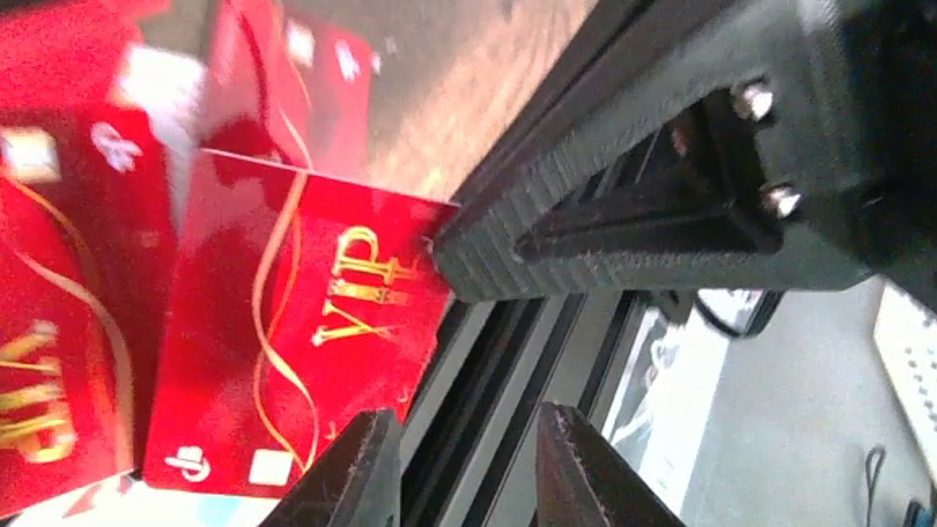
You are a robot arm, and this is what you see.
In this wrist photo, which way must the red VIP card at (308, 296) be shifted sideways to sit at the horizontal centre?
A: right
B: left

A

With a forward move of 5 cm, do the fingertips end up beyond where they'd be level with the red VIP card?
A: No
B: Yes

B

